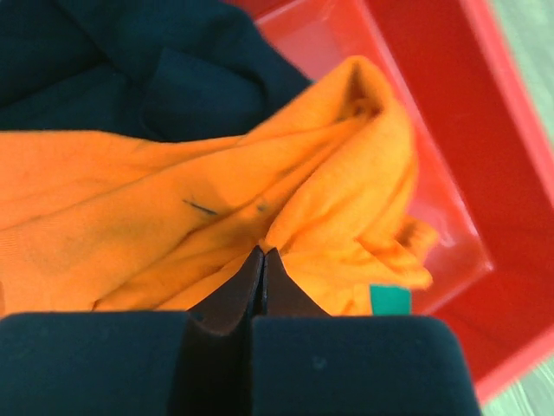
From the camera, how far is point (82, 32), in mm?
Roughly 142 millimeters

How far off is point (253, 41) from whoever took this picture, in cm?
Roughly 15.3 centimeters

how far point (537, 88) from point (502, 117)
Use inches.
Roughly 5.0 inches

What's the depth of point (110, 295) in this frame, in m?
Roughly 0.159 meters

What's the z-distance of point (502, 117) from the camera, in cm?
Roughly 19.6 centimeters

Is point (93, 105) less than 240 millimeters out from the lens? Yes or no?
Yes

